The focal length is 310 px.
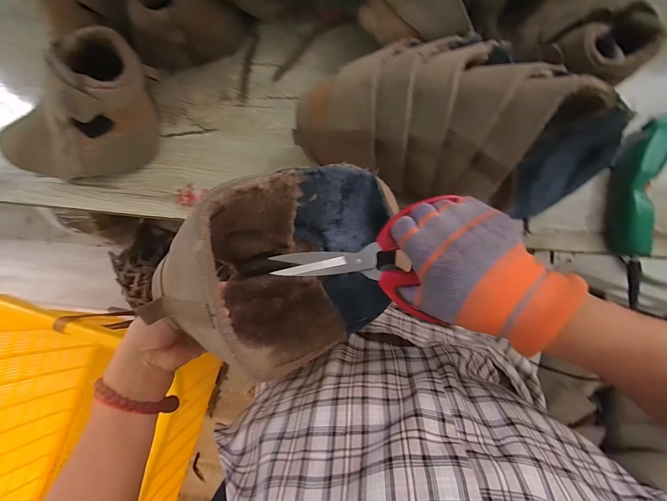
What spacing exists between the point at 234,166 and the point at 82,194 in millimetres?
236

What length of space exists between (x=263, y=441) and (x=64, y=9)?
564 millimetres

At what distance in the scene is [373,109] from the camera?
34.1 cm

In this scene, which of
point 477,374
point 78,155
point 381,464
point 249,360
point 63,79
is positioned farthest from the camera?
point 78,155

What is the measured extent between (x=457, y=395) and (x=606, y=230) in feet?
1.24

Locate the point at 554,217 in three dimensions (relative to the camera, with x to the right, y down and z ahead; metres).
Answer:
(0.318, -0.048, 0.444)

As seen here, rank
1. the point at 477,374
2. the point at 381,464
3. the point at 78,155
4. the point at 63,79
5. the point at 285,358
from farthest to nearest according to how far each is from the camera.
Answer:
1. the point at 78,155
2. the point at 63,79
3. the point at 477,374
4. the point at 285,358
5. the point at 381,464

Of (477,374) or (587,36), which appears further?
(587,36)

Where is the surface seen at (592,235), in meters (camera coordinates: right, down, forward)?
(0.372, -0.021, 0.443)

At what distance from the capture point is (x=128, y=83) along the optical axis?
1.247 feet

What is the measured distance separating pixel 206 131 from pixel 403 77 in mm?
318

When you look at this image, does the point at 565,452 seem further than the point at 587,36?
No

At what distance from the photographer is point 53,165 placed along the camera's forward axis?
0.45 metres

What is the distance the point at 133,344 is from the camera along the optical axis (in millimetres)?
291

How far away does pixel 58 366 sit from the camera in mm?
841

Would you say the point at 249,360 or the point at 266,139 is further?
the point at 266,139

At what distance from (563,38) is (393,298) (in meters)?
0.43

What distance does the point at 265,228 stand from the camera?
0.29m

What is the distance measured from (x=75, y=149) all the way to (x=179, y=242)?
332mm

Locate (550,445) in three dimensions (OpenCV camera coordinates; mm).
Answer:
(152, 136, 216)

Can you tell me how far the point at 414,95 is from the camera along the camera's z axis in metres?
0.33

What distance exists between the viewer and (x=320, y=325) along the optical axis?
30.0cm

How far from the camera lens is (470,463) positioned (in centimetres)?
18.7
